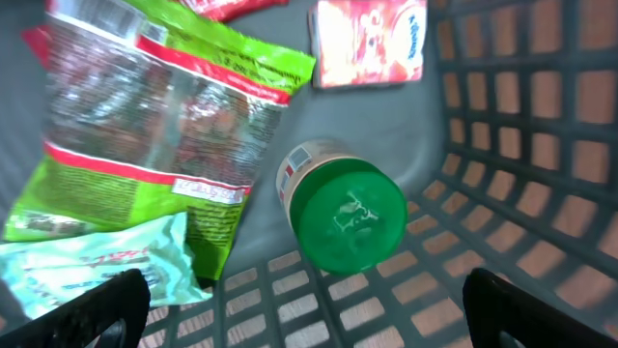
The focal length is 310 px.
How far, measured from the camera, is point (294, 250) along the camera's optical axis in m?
0.256

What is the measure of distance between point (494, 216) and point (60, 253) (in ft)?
0.919

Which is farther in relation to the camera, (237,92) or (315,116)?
(315,116)

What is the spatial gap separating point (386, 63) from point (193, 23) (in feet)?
0.409

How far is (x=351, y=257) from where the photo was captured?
0.593 feet

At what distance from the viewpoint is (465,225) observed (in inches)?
8.44

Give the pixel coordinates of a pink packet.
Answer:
(369,43)

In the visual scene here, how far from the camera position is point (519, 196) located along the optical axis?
19.4cm

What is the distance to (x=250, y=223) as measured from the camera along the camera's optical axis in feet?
0.834

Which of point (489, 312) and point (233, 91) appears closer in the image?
point (489, 312)

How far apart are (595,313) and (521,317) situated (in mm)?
110

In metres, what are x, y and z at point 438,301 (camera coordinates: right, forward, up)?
(0.075, 0.181, -0.073)

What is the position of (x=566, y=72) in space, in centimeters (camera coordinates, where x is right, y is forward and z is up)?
(12.3, 14.8, 4.9)

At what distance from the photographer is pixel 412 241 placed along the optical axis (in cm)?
22.4

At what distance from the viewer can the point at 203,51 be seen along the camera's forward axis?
0.173 meters

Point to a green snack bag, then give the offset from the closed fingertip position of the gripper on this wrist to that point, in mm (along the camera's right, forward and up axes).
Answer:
(164, 126), offset (-82, 83, 61)

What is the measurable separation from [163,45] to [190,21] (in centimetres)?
2.1

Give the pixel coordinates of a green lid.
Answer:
(347, 217)

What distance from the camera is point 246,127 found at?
7.69 inches

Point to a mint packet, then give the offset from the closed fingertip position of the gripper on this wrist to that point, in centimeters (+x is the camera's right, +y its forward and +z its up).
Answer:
(86,266), offset (-14.4, 10.6, -2.6)

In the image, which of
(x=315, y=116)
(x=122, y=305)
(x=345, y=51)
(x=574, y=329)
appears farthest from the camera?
(x=315, y=116)
